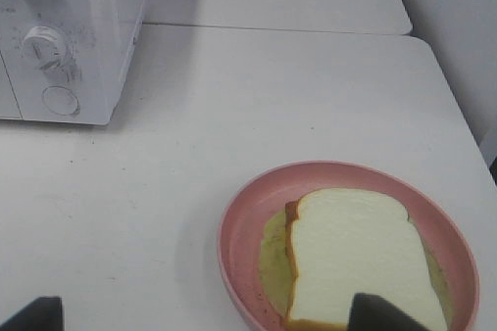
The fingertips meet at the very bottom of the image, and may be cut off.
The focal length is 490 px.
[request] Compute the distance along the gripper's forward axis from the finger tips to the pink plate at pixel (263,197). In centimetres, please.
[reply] Approx. 33.0 cm.
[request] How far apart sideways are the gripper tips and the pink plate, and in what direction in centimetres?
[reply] Right by 6.1 cm.
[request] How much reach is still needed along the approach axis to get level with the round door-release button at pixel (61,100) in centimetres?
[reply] Approx. 41.0 cm.
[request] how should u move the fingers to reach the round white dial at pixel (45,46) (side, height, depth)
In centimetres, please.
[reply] Left by 13.5 cm / up by 4.6 cm / forward by 36.2 cm.
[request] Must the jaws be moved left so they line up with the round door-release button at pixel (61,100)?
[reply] Yes.
